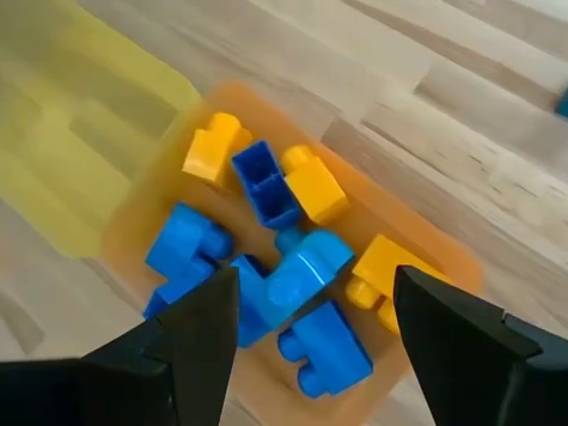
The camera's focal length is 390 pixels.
[request] Not the length, the width: how wide is the tiny blue block seen at (255, 164)? Reply in plain English.
[reply] 3 cm wide.
[request] Work out which of the yellow tray seen at (55, 107) and the tiny blue block seen at (255, 164) is closer to the camera. Reply in plain English.
[reply] The tiny blue block is in front.
[request] Looking at this picture, how long is the tiny blue block seen at (255, 164)? Reply in plain English.
[reply] Around 7 cm, longest side.
